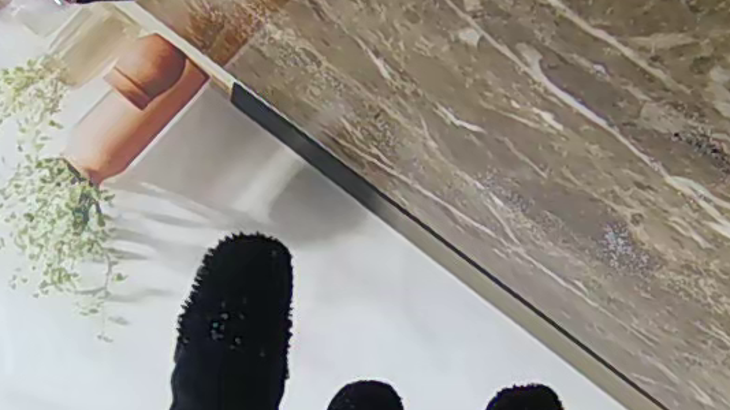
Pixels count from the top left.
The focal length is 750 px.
From where the picture was taken, the surface at <364, 309> is about 643 millimeters away.
Along the camera's viewing axis, the surface at <604, 149> is 277 millimeters out.
Seen from the camera, the surface at <63, 82> lies at a depth of 797 millimeters.
Between the surface at <613, 141> and the surface at <129, 264>, the one that comes first in depth is the surface at <613, 141>.
